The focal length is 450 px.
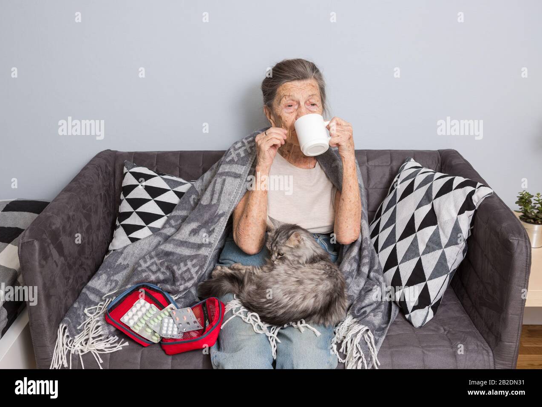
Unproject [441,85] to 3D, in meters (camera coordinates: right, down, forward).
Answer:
(0.85, -0.58, 2.24)

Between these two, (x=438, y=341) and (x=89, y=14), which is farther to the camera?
(x=89, y=14)

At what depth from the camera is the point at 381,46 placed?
86.4 inches

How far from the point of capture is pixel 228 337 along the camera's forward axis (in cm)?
153

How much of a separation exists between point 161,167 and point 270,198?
0.67m

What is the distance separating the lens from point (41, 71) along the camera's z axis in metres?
2.26

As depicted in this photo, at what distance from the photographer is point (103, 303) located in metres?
1.74

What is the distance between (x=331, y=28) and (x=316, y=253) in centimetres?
115

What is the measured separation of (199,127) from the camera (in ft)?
7.65

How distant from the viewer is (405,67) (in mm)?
2220

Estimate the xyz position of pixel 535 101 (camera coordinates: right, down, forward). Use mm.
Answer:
(1320, -506, 2255)

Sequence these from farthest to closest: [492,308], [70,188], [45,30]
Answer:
[45,30] → [70,188] → [492,308]

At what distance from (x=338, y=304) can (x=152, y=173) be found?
110cm

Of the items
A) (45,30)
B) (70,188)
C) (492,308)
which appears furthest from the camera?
(45,30)

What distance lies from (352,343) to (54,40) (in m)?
1.97

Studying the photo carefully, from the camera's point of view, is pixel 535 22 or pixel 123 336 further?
pixel 535 22

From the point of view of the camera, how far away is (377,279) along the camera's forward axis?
178 cm

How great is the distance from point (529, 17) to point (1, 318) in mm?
2605

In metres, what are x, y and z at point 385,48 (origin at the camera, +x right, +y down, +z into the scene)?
(0.56, -0.75, 2.20)

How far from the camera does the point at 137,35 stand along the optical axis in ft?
7.22

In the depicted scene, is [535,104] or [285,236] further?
[535,104]

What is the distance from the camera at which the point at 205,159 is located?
2239 millimetres
